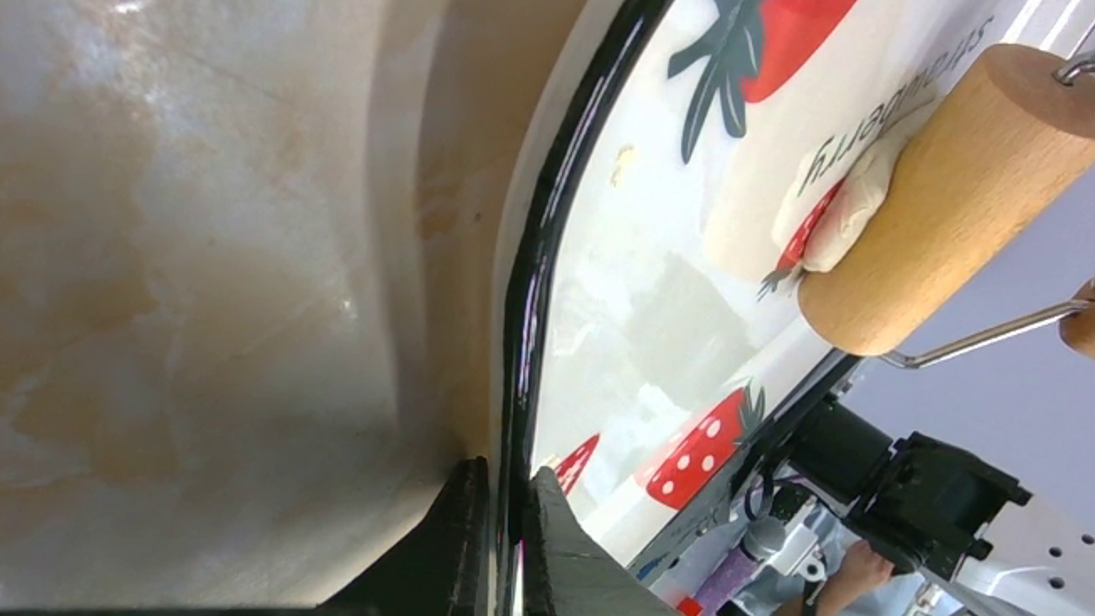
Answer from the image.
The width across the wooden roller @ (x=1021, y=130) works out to 4 cm.
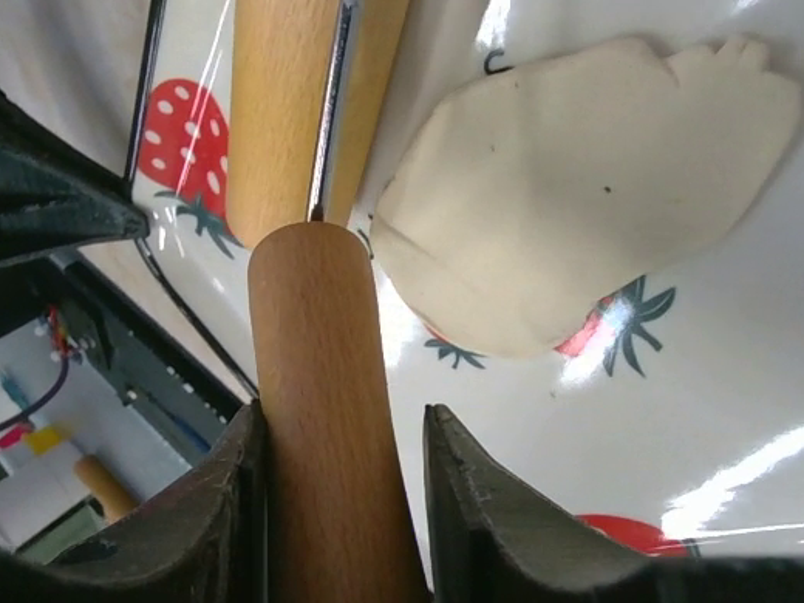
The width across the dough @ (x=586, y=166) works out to 6 cm.
